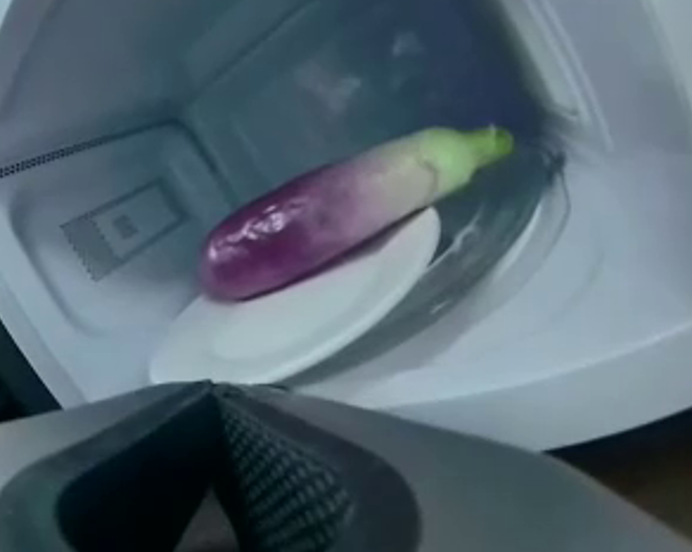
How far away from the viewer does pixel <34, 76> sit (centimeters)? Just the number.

10.5

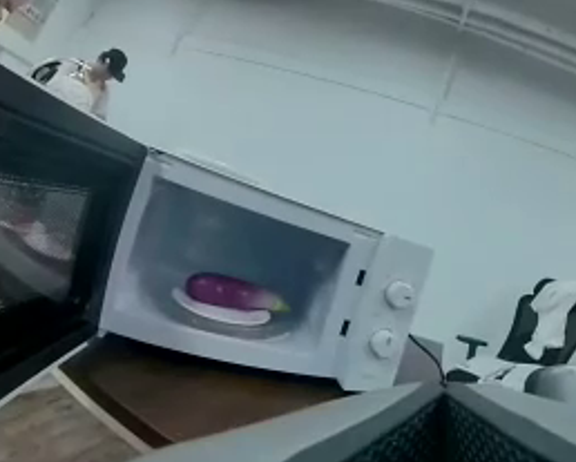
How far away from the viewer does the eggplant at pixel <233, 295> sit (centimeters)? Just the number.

55.0

